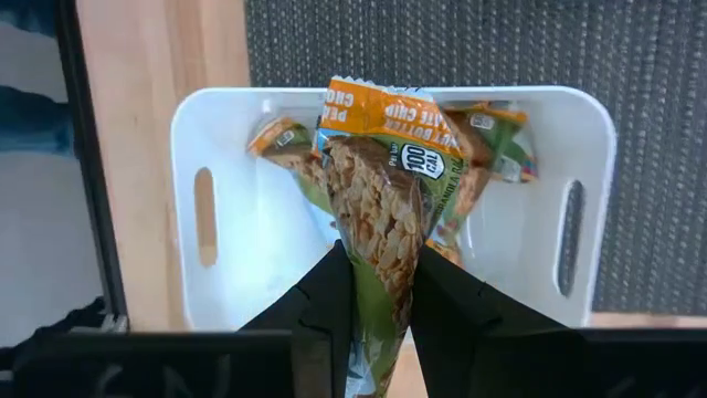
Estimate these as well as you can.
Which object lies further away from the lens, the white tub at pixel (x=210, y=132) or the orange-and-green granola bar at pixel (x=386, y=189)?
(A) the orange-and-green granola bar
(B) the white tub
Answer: B
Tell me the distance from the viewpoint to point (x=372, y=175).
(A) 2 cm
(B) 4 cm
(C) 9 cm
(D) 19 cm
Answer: C
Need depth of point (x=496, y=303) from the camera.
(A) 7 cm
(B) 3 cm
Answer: A
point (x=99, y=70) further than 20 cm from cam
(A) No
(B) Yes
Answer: B
